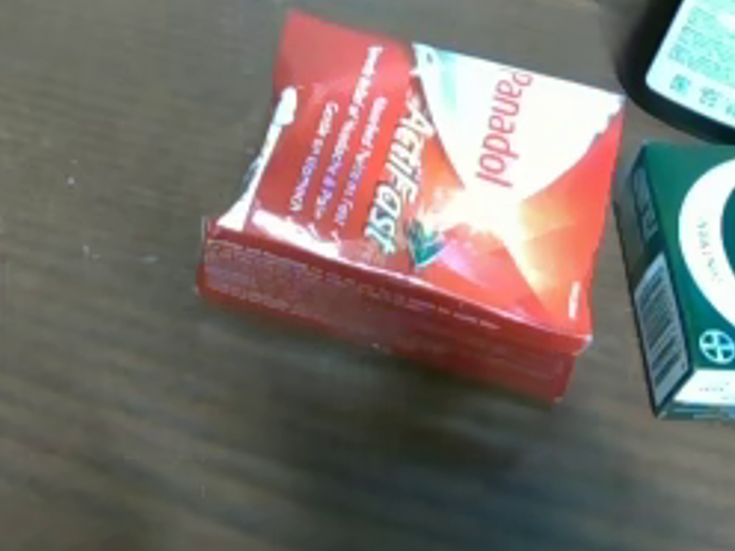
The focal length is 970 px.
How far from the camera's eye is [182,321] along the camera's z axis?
22.3 cm

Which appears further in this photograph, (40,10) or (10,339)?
(40,10)

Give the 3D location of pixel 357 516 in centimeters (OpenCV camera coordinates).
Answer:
(-0.3, 5.0, 20.4)

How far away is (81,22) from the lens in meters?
0.269

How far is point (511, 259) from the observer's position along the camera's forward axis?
8.18 inches

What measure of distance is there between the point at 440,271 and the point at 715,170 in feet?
0.258

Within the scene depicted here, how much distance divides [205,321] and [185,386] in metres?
0.017

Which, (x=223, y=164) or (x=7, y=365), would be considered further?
(x=223, y=164)

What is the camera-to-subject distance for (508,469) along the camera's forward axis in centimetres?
21.4

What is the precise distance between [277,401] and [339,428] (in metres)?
0.015

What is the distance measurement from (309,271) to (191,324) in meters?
0.035

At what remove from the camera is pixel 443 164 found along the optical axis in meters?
0.215

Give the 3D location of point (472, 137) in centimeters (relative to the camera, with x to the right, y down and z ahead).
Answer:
(2.4, -3.1, 21.9)

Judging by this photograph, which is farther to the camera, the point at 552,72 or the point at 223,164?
the point at 552,72

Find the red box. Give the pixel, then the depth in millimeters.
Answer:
[422, 205], 209 millimeters

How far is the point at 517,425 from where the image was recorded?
220 millimetres

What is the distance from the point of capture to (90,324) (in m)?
0.220

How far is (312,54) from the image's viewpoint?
22.7 centimetres
